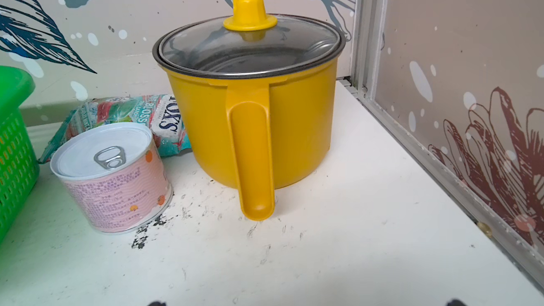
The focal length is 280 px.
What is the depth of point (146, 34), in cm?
40.8
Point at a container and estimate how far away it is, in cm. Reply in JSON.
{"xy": [250, 67], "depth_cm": 20.5}
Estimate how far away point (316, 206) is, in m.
0.269
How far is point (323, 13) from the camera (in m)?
0.465
